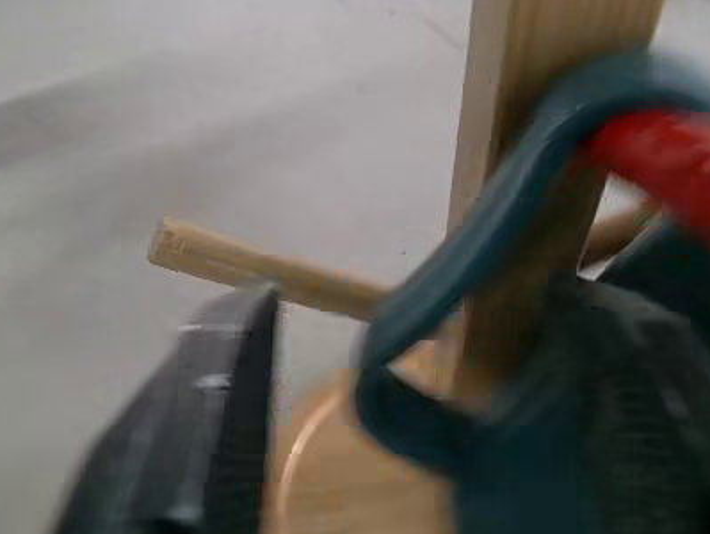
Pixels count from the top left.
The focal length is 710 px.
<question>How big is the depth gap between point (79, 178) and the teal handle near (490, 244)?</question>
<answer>24.6 cm, approximately.</answer>
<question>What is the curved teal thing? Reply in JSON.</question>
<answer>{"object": "handle"}</answer>
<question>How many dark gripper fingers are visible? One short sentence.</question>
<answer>Two dark gripper fingers are visible.</answer>
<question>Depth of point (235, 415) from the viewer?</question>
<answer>It's about 7.4 cm away.</answer>
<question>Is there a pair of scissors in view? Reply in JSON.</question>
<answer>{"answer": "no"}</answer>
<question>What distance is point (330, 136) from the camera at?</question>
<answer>Its depth is about 36.5 cm.</answer>
